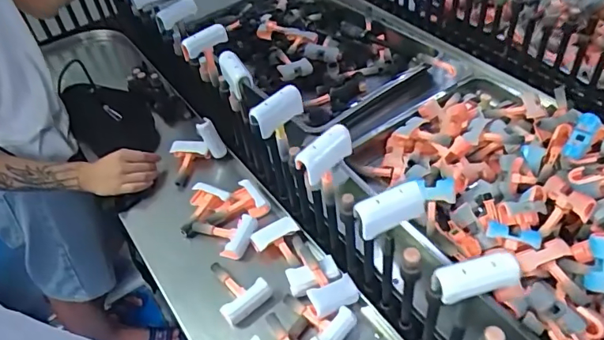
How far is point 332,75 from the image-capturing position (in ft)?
3.707

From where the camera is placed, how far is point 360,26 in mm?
1300

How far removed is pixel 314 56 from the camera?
1.149m

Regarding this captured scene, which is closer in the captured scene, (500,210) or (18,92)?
(500,210)

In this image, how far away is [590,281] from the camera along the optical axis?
0.635 m

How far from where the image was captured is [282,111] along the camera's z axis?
659 millimetres

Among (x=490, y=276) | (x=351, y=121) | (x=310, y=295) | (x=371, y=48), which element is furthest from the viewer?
(x=371, y=48)

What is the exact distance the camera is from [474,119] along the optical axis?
93.0 cm

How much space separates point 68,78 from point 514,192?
1301 mm

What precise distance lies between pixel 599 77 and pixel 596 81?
0.014 m

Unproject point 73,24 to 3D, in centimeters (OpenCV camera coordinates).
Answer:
(-69.7, -44.2, 146.8)

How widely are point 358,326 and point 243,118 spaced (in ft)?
1.253

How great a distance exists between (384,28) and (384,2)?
5.69 inches

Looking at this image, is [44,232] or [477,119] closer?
[477,119]

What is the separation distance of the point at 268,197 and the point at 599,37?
795mm

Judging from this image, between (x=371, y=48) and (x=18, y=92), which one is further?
(x=371, y=48)

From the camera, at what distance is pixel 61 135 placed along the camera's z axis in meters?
1.075

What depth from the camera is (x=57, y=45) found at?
1.453m

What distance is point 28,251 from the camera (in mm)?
1093

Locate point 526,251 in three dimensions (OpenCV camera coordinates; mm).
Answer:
(319, 115, 684)

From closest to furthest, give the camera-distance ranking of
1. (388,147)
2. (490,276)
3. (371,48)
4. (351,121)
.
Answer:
(490,276), (388,147), (351,121), (371,48)

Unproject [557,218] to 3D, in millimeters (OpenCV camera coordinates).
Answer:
(384, 73, 722)

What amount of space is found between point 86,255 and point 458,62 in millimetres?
971
